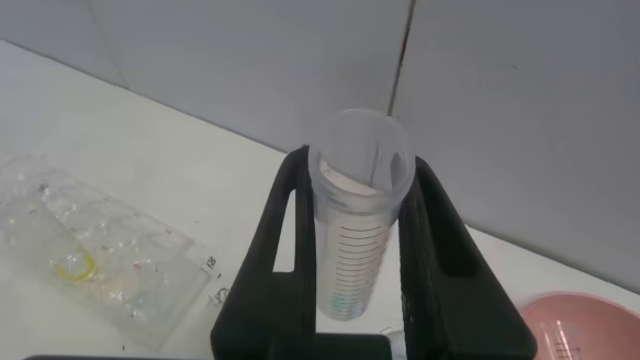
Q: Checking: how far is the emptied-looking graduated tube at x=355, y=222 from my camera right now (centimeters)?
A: 11 cm
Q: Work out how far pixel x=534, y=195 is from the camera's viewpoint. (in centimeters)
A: 33 cm
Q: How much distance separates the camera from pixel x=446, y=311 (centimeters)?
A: 7 cm
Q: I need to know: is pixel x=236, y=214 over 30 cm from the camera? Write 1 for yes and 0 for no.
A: 1
